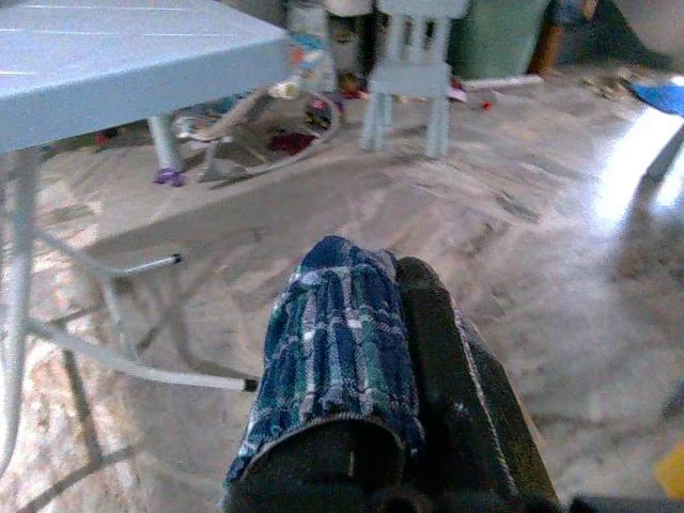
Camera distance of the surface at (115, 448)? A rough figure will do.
about 84 cm
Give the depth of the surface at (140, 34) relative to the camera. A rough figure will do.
about 38 cm
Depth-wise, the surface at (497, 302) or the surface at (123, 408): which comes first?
the surface at (123, 408)
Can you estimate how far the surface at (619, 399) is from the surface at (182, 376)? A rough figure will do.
about 92 cm
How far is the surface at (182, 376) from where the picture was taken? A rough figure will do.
about 86 cm
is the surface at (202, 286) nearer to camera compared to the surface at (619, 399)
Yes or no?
no
